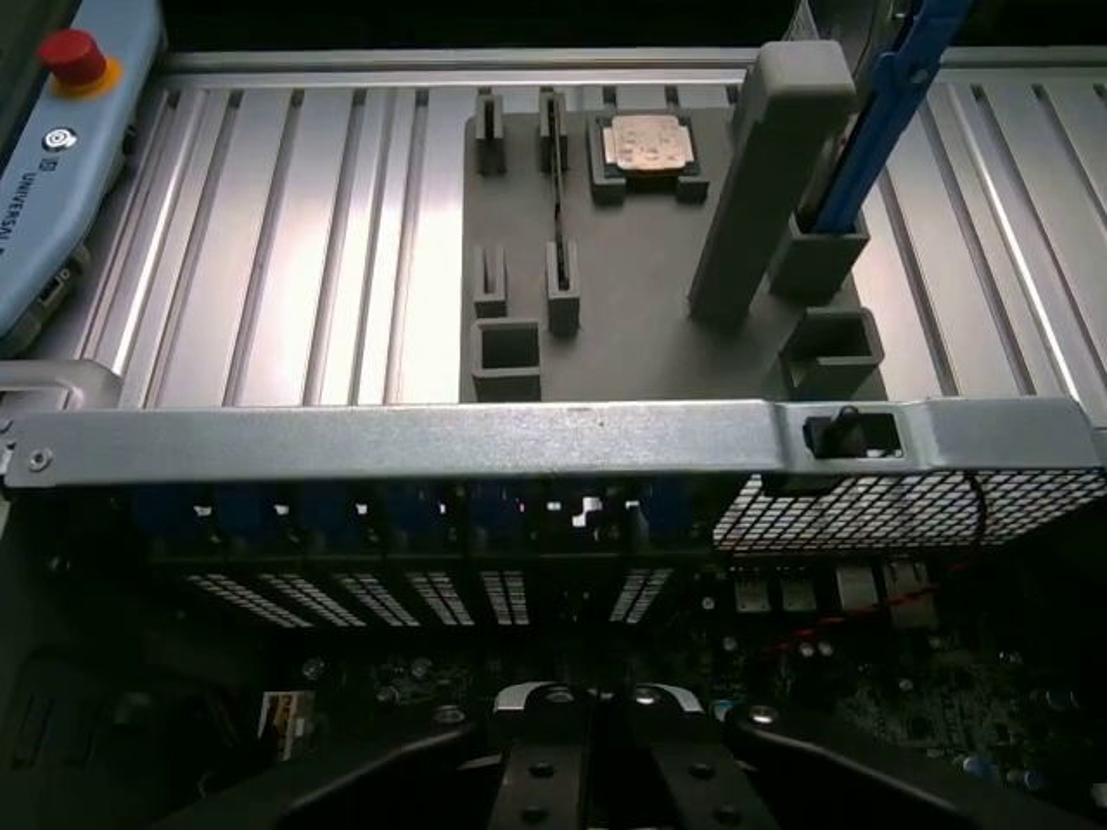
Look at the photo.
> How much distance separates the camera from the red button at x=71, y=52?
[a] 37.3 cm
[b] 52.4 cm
[a] 37.3 cm
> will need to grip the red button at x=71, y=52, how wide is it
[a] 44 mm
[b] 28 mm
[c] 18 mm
[b] 28 mm
